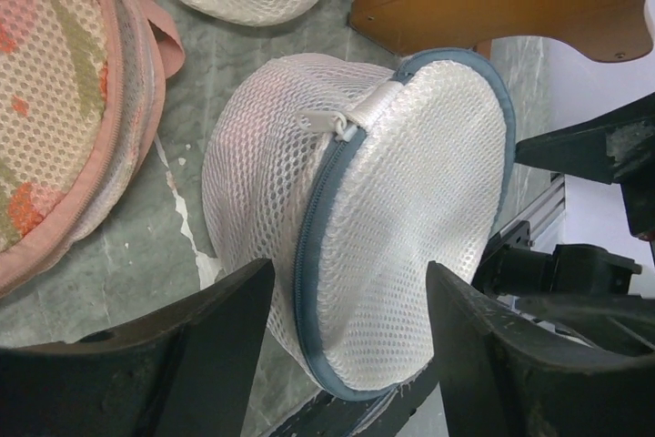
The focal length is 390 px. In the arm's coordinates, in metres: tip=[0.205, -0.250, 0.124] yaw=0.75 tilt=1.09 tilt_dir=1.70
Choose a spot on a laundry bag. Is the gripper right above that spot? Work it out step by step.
Laundry bag: pixel (358, 155)
Going straight down, the gripper lands at: (348, 267)
Offset right in the image ≈ -0.013 m, ignoring height (the point only appears right of the landing spot because of the viewpoint)
Offset up in the image ≈ 0.041 m
Image right, in the arm's axes = (cos(yaw), sin(yaw)) = (cos(0.75), sin(0.75)) = (0.732, 0.682)
Image up, in the arm's axes = (-sin(yaw), cos(yaw)) = (-0.682, 0.732)
Move = offset right · image right + offset up · image up = -0.013 · (0.732, 0.682) + 0.041 · (-0.682, 0.732) = (-0.037, 0.021) m
New position = tip + move = (0.205, -0.250) + (-0.037, 0.021) = (0.168, -0.229) m
Distance to move = √((-0.037)² + 0.021²) = 0.043 m
Lined up (within 0.02 m)? 0.043 ≥ 0.02, so no
